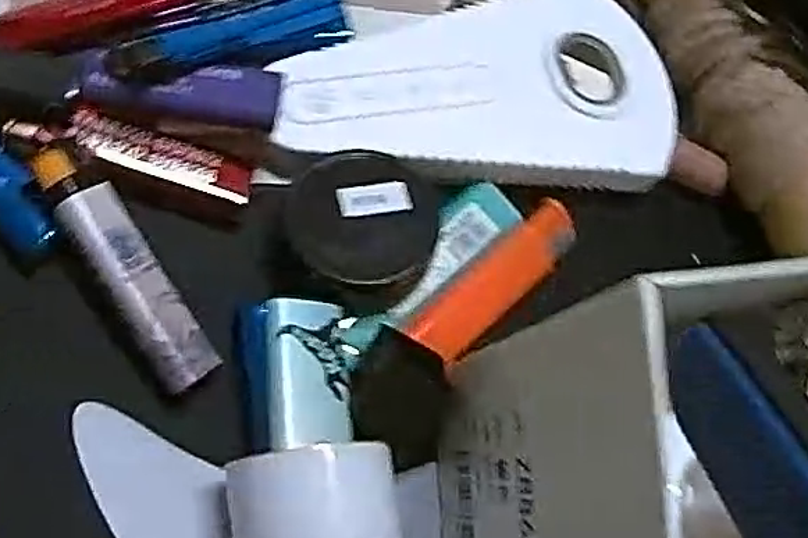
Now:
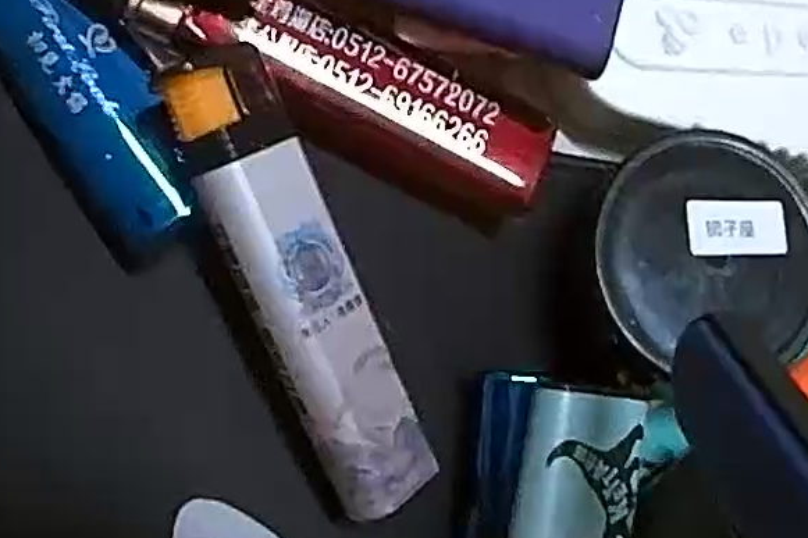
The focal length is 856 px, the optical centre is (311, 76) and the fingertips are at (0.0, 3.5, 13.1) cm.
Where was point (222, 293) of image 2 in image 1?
[77, 273]
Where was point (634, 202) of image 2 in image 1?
[308, 198]
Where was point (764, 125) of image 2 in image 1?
[394, 145]
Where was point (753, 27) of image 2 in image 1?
[377, 88]
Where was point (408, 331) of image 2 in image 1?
[194, 287]
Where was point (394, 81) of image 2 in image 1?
[157, 151]
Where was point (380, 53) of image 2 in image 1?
[148, 137]
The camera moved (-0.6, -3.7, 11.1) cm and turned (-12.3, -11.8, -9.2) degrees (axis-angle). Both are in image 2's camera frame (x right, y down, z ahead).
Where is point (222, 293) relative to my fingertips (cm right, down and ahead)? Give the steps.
Same point in image 1: (77, 273)
Lens distortion: small
Without the rotation = (77, 273) rotated by (12.3, 11.8, 9.2) degrees = (249, 59)
Disparity in y = 59 − 293 = -234 px
Pixels from centre = 59 − 76 = -17 px
Depth = (focal length × move down − pixels from centre × move ahead) / disparity = (856 × (-3.7) − (-17) × 11.1) / (-234) = (-3167.2 − (-188.7)) / (-234) = -2978.5 / (-234) = 12.7 cm
Right of the camera = (x − centre x) × depth / focal length = (222 − 311) × 12.7 / 856 = -1.3 cm
Down from the camera = (y − centre y) × depth / focal length = (293 − 76) × 12.7 / 856 = 3.2 cm
From the fingertips = (right, down, depth) − fingertips = (-1.3, 3.2, 12.7) − (0.0, 3.5, 13.1) = (-1.3, -0.3, -0.4) cm
Would closing now pinch that exact spot? yes
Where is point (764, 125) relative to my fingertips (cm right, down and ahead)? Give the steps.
Same point in image 1: (394, 145)
Lens distortion: too large to triangulate
Depth by eye ≈ 14.6 cm
Right of the camera ≈ 8.6 cm
Down from the camera ≈ 0.9 cm
From the fingertips = (right, down, depth) − fingertips = (8.6, 0.9, 14.6) − (0.0, 3.5, 13.1) = (8.6, -2.6, 1.5) cm
Would closing now pinch that exact spot? no
